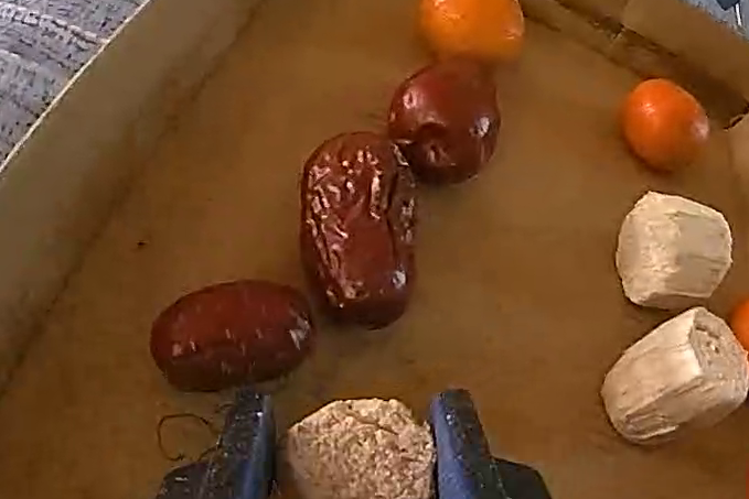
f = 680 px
Query: If y coordinates were measured upward from the bottom edge of the photo, which of the reddish-brown date located at (446,110) or the wrinkled red date located at (360,195) would have the smaller y?
Result: the wrinkled red date
Query: Reading the picture upward from its lower edge, which comes last, the reddish-brown date located at (446,110) or the wrinkled red date located at (360,195)?
Result: the reddish-brown date
